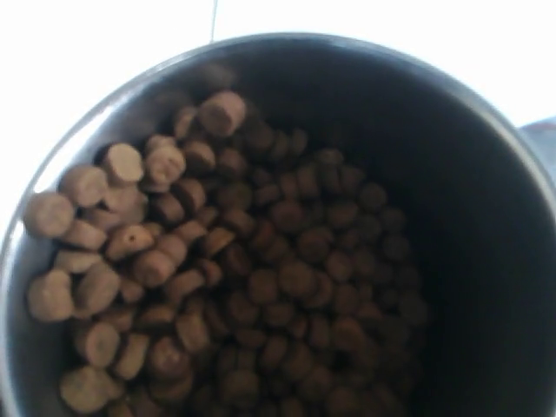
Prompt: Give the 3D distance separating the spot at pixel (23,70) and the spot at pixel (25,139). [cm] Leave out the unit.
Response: 4.7

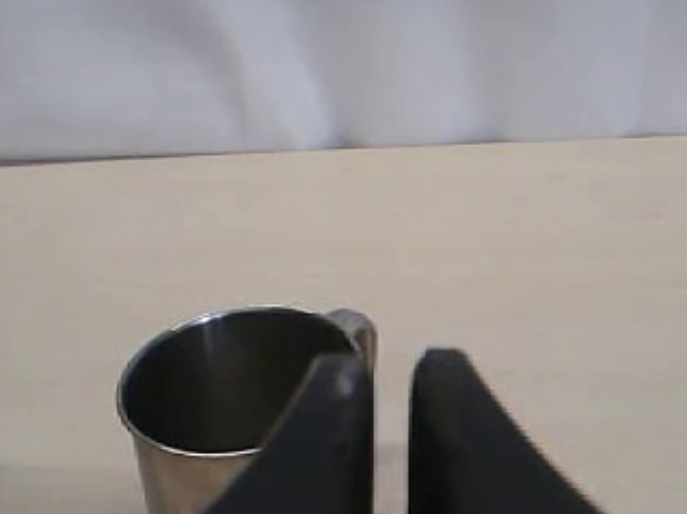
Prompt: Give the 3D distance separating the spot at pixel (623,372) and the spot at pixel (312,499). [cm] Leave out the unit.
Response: 40.8

